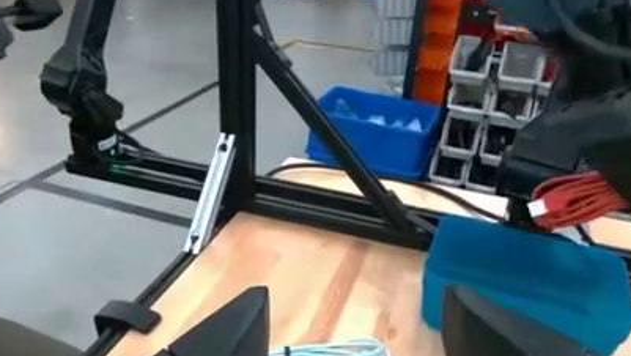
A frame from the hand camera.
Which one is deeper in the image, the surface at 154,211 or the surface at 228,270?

The surface at 154,211.

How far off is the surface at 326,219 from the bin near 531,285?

Approximately 0.253 metres.

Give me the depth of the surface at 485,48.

Approximately 2.146 metres.

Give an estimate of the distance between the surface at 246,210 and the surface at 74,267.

Approximately 1.648 metres.

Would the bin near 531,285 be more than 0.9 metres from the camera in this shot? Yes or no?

No.

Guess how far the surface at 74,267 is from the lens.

Approximately 2.030 metres.

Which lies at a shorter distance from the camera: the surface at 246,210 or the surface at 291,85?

The surface at 291,85.

